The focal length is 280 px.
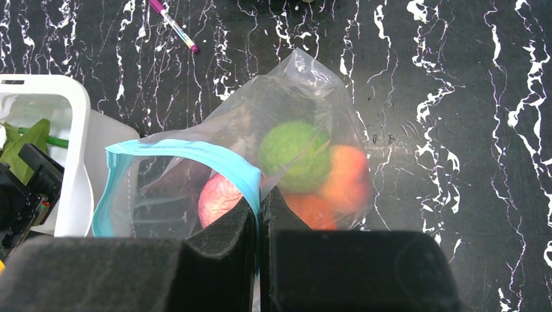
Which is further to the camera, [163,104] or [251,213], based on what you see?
[163,104]

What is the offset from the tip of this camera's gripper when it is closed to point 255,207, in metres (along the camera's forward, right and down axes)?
(-0.033, 0.000, 0.003)

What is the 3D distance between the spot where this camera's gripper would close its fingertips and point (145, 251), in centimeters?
11.7

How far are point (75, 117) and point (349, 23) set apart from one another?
37.6cm

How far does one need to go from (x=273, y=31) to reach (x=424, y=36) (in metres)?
0.217

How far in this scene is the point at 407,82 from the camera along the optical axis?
38.4cm

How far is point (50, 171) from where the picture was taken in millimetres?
335

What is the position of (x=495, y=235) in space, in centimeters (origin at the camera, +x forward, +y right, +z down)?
(34.1, 26.8, 9.4)

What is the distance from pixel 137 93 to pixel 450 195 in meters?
0.493

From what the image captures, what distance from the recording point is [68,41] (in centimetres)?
51.1

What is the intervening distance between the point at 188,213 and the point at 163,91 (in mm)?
374

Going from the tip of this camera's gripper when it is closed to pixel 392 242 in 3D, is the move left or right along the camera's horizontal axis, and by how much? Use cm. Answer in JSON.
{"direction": "right", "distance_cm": 2.2}

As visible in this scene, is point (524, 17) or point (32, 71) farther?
point (32, 71)

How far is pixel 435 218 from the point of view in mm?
357

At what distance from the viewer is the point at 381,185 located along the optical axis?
1.228ft

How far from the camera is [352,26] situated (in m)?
0.409

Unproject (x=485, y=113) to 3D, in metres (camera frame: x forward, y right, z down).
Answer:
(0.360, 0.269, -0.059)

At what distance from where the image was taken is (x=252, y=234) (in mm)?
111

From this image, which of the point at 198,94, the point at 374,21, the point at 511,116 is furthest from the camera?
the point at 198,94

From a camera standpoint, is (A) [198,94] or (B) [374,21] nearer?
(B) [374,21]

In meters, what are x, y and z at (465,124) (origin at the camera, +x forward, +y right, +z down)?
(0.363, 0.245, -0.045)

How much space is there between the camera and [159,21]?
47.6 cm

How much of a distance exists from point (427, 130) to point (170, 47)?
41.4cm

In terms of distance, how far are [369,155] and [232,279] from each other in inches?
13.73

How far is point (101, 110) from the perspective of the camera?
0.478m

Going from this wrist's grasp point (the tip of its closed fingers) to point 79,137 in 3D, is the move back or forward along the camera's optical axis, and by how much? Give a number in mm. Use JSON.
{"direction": "forward", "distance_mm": 157}

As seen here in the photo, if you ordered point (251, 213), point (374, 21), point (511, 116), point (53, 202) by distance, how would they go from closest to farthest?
point (251, 213) < point (53, 202) < point (511, 116) < point (374, 21)
